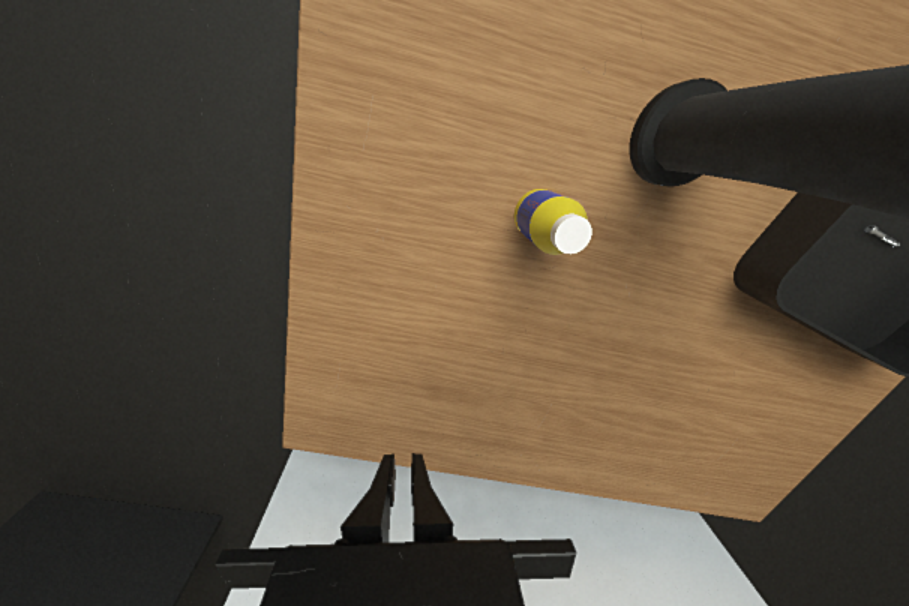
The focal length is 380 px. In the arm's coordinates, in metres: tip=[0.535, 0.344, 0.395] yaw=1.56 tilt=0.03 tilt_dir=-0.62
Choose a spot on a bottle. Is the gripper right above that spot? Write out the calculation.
Bottle: pixel (552, 222)
Going straight down, the gripper lands at: (417, 267)
Offset right in the image ≈ 0.119 m
Offset up in the image ≈ 0.066 m
Image right, in the arm's axes = (cos(yaw), sin(yaw)) = (cos(1.56), sin(1.56)) = (0.011, 1.000)
Image up, in the arm's axes = (-sin(yaw), cos(yaw)) = (-1.000, 0.011)
Move = offset right × image right + offset up × image up = 0.119 × (0.011, 1.000) + 0.066 × (-1.000, 0.011) = (-0.065, 0.120) m
Goal = tip + move = (0.535, 0.344) + (-0.065, 0.120) = (0.470, 0.464) m
Distance to move = √((-0.065)² + 0.120²) = 0.136 m
Lined up (within 0.02 m)? 0.136 ≥ 0.02, so no
